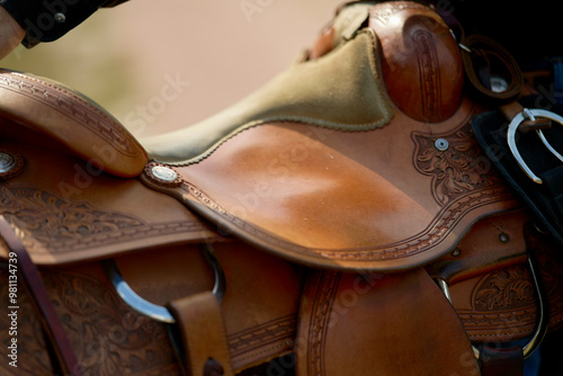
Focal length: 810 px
Q: Straight-line distance, the tan suede padding at (294, 99) to the spot at pixel (109, 230)?
A: 31.2 centimetres.
Q: In this picture, how far from the camera is the spot at pixel (109, 230)?
A: 68.7 centimetres.
Q: Please estimate how far the spot at pixel (465, 258) lies from the spot at pixel (202, 271).
A: 27.2 centimetres.
Q: Where along the depth axis is the spot at pixel (202, 271), counting from the camera?
A: 72.6 centimetres.
Q: does the tan suede padding exceed 200 centimetres in distance from the camera
A: No.
